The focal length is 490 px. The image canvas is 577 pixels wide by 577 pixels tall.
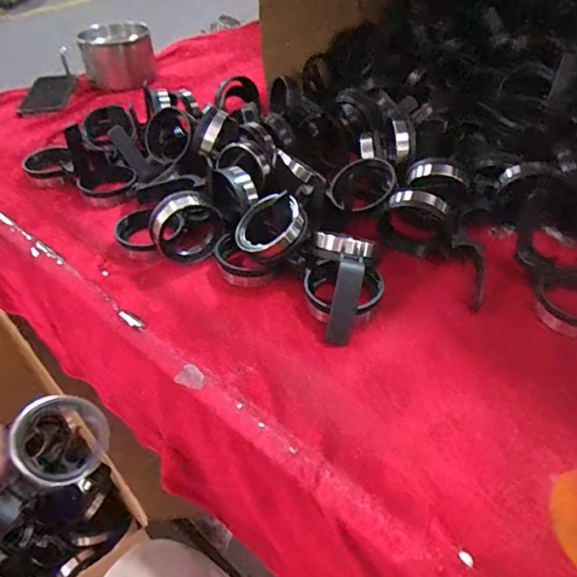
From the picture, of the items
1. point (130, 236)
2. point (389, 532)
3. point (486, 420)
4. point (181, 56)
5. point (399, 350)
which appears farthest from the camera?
point (181, 56)

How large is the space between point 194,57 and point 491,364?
93.3 centimetres

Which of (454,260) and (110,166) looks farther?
(110,166)

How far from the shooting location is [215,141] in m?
0.58

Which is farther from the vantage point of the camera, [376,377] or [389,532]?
[376,377]

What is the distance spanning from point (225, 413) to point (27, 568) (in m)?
0.66

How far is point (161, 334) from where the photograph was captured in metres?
0.44

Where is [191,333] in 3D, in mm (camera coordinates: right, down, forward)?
(-87, 40, 442)

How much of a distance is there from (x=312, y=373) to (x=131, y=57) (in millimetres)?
752

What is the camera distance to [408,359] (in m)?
0.41

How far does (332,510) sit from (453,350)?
17.2cm

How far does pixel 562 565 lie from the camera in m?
0.29

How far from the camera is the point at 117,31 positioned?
0.94 m

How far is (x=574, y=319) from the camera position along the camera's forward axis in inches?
16.78

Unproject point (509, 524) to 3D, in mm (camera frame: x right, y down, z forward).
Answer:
(140, 149, 309)

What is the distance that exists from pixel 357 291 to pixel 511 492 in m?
0.18

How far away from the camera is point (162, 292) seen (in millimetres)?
482

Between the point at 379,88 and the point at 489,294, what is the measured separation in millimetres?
347

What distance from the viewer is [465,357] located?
16.12 inches

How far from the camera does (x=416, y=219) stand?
0.48 metres

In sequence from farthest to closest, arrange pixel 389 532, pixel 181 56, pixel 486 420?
1. pixel 181 56
2. pixel 486 420
3. pixel 389 532

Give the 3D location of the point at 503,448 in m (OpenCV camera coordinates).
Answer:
(0.155, 0.115, 0.353)
